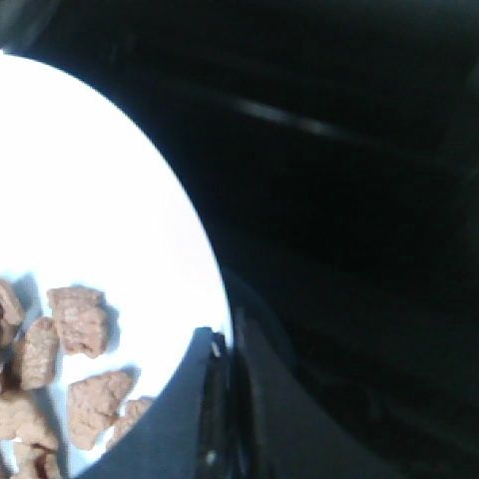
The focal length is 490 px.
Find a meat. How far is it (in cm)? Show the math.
Pixel: (95, 398)
Edge pixels: (72, 440), (108, 372)
Apparent size = √((108 − 72)² + (440 − 372)²) = 77 px
Physical size ≈ 2.3 cm
Distance from the camera = focal length × physical size / apparent size = 490 × 2.3 / 77 = 14.6 cm
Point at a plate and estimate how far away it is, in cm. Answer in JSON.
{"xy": [35, 187], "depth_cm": 14.8}
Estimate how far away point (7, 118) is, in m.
0.140
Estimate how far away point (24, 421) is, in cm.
14.6
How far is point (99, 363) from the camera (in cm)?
14.5
